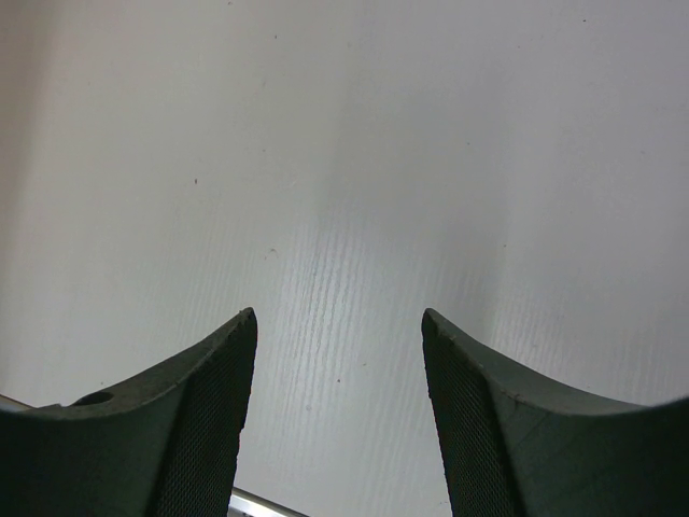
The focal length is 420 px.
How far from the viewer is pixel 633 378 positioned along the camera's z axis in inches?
8.86

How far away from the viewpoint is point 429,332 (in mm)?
134

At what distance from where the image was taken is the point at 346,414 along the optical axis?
270 mm

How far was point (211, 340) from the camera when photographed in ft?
0.369

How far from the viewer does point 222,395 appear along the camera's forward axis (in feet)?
0.343

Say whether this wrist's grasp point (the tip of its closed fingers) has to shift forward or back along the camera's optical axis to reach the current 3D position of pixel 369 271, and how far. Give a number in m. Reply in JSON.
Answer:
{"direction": "forward", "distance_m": 0.123}

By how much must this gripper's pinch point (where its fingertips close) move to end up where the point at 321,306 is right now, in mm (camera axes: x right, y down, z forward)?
(-12, 10, 131)

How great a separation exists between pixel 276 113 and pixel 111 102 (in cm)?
15.2

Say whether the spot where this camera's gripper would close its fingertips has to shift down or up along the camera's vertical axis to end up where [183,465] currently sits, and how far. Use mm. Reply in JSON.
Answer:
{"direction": "down", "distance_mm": 19}

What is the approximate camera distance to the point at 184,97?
1.059 ft

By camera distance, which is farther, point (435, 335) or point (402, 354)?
point (402, 354)

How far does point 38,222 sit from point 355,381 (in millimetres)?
306

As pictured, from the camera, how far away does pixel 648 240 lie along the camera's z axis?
0.746 feet

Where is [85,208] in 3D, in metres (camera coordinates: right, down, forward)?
(-0.212, -0.042, 0.345)

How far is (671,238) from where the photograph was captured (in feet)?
0.736

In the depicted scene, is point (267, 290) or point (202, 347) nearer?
point (202, 347)

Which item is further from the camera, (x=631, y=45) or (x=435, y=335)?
(x=631, y=45)

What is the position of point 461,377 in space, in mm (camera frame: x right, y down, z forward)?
(28, 27, 97)

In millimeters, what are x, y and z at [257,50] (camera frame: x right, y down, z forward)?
(-62, -154, 307)

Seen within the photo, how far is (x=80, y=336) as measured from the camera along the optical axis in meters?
0.338

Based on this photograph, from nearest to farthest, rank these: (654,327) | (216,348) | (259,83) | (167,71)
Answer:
(216,348)
(654,327)
(259,83)
(167,71)

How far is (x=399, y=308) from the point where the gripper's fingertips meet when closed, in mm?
122

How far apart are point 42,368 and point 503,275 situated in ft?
1.211

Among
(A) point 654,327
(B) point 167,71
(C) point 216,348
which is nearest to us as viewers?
(C) point 216,348

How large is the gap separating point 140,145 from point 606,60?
0.327 m

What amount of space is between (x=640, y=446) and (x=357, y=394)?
9.27 inches

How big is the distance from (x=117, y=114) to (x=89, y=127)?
30 mm
